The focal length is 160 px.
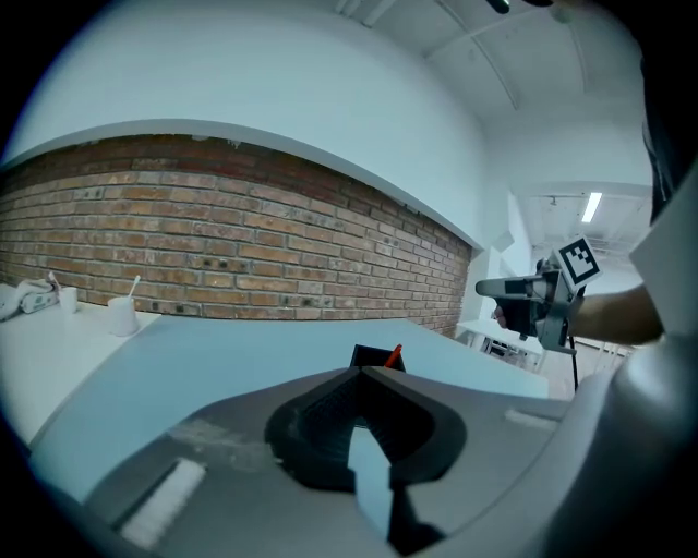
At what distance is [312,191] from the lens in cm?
59.9

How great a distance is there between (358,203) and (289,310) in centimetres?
55.3

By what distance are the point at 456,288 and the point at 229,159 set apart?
1.65 meters

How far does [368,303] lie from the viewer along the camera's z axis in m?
0.82

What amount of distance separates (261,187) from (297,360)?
0.58 m

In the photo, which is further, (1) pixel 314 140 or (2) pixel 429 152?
(2) pixel 429 152

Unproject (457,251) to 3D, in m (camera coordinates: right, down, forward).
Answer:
(0.867, -0.252, 1.192)

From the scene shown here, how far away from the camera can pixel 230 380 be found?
0.26 meters

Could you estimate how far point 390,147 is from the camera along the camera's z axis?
0.59 metres

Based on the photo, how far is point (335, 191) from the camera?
2.117 ft

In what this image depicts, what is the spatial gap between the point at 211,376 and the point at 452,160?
1488mm

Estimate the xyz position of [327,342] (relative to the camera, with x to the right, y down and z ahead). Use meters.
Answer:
(-0.075, 0.198, 0.514)

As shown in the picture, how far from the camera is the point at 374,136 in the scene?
0.55 meters

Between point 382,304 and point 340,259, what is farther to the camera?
point 382,304

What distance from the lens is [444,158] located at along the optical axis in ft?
2.58

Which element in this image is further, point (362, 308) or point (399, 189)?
point (362, 308)

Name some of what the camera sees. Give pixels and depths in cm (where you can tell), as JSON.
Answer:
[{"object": "pen holder", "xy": [375, 355], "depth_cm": 28.2}, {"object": "white cup", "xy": [121, 316]}]

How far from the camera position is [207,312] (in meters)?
0.48
